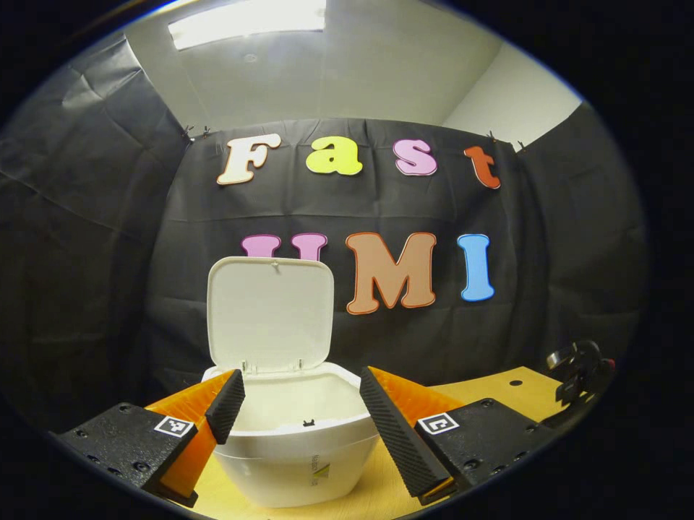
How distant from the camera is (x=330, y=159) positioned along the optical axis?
0.853 meters

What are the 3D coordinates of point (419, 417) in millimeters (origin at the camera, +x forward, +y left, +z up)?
(78, -38, -80)

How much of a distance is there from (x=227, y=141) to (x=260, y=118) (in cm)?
111.5

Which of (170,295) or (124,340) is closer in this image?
(124,340)

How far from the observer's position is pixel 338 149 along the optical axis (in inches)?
34.15

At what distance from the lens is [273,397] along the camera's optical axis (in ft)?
0.952

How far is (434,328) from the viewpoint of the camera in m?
0.778

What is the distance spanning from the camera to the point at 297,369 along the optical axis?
1.078 feet

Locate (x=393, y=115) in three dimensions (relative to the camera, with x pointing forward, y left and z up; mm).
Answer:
(1662, -499, 1471)

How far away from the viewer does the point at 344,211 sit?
0.804m

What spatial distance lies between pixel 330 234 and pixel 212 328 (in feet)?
1.877

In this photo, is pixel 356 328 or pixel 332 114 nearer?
pixel 356 328

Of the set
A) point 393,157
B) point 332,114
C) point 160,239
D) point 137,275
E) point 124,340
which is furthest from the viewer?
point 332,114

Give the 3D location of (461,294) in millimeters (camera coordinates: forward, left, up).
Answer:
(796, -446, -144)

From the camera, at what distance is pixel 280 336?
0.316 m

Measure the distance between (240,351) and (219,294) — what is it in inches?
4.13

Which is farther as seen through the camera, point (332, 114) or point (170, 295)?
point (332, 114)

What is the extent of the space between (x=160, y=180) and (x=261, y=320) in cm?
82.7

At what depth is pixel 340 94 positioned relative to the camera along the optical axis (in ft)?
4.706

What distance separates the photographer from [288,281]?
0.319m

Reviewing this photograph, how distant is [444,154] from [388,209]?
1.479 feet

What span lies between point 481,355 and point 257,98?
2.412 m

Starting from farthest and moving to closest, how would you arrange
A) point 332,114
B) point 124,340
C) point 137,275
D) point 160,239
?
point 332,114 > point 160,239 > point 137,275 > point 124,340
